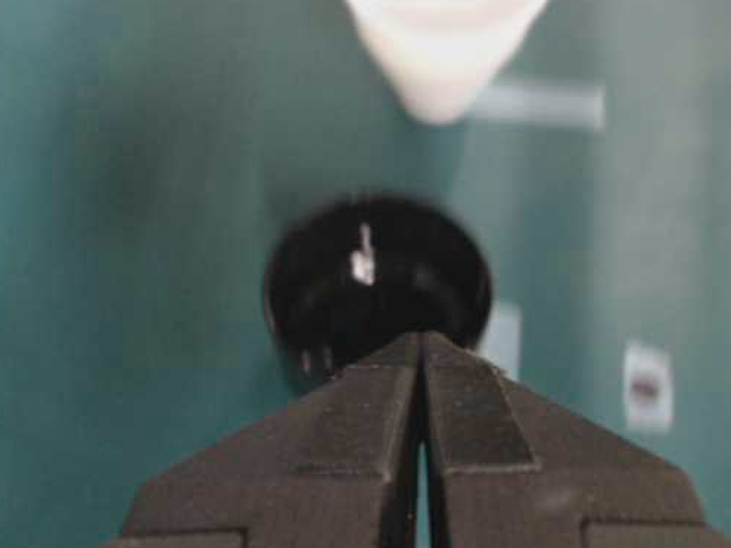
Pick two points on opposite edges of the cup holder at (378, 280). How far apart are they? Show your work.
True span ≈ 7.2 cm
Edges: (266, 309), (482, 255)
Apparent span = √((482 − 266)² + (309 − 255)²) = 223 px
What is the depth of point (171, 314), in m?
0.356
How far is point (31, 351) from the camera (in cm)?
34.7
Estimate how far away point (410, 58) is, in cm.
31.9
